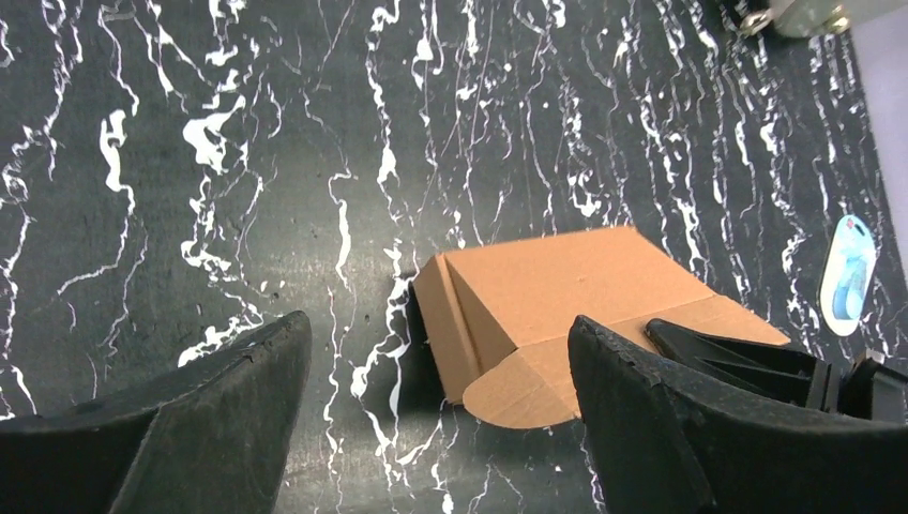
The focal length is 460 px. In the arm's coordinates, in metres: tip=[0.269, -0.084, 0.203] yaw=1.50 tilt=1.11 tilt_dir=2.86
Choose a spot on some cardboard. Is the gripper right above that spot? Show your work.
Cardboard: at (505, 293)
Going straight down, the gripper lands at: (332, 333)
Offset right in the image ≈ 0.086 m
Offset up in the image ≈ 0.022 m
Image right, in the arm's axes = (cos(yaw), sin(yaw)) = (cos(1.50), sin(1.50)) = (0.071, 0.997)
Image up, in the arm's axes = (-sin(yaw), cos(yaw)) = (-0.997, 0.071)
Move = offset right × image right + offset up × image up = 0.086 × (0.071, 0.997) + 0.022 × (-0.997, 0.071) = (-0.016, 0.087) m
Goal = tip + move = (0.269, -0.084) + (-0.016, 0.087) = (0.253, 0.003) m
Length of the move = √((-0.016)² + 0.087²) = 0.088 m
Lined up (within 0.02 m)? 0.088 ≥ 0.02, so no
